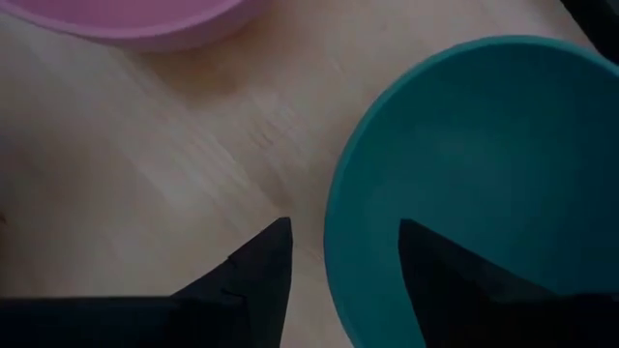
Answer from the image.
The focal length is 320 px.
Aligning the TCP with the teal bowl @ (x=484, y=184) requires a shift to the right.
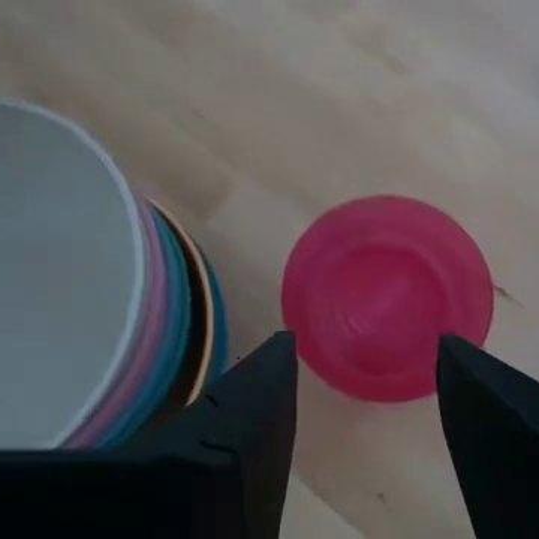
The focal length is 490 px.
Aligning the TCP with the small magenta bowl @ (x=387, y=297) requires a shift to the right.
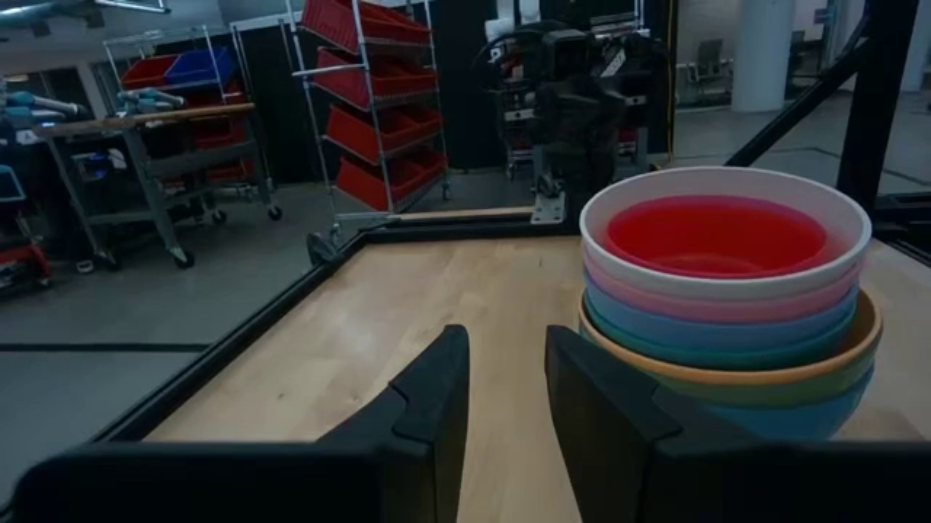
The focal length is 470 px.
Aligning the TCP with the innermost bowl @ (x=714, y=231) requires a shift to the right.
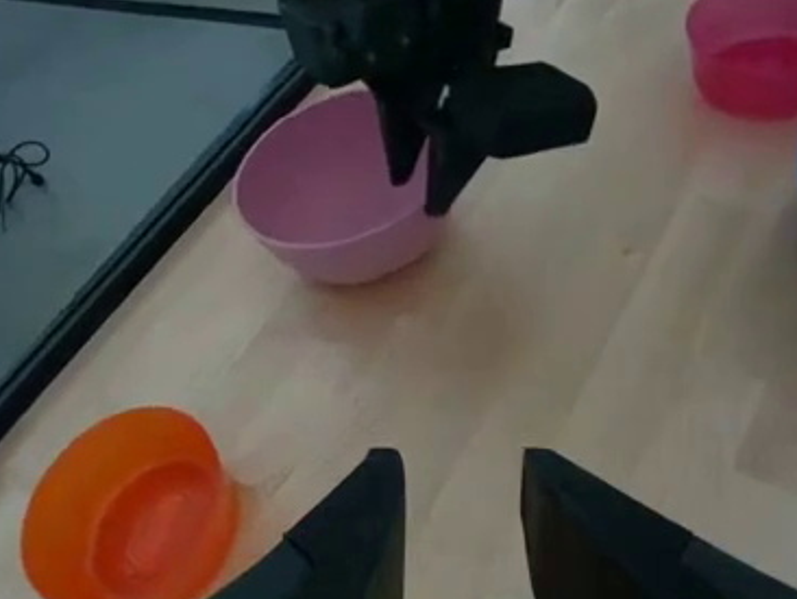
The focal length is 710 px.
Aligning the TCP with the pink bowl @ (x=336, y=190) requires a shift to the left.
